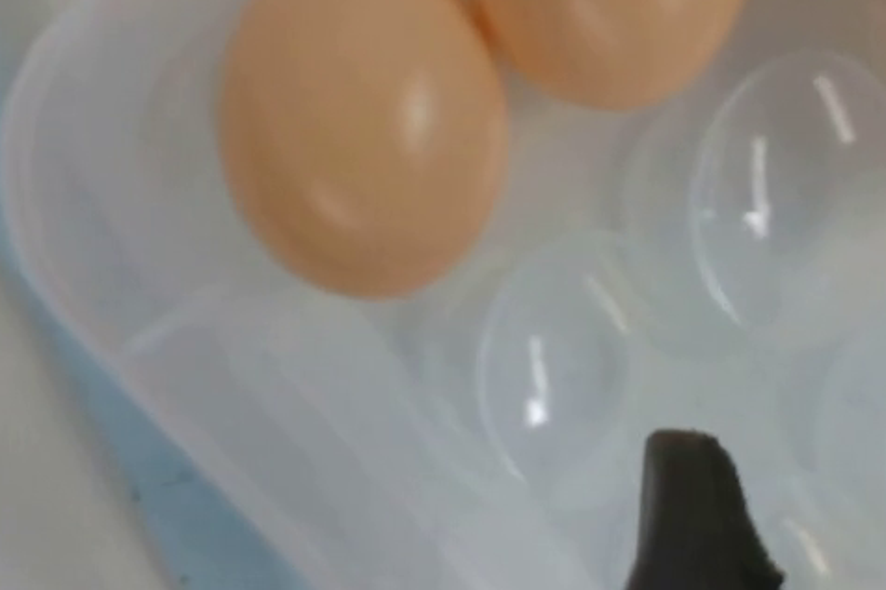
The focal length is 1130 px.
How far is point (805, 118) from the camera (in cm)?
19.4
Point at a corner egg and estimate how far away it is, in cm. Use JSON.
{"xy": [362, 118], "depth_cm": 14.9}
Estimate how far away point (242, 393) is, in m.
0.209
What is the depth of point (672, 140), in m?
0.195
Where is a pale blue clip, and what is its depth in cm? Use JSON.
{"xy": [164, 512], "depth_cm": 21.2}
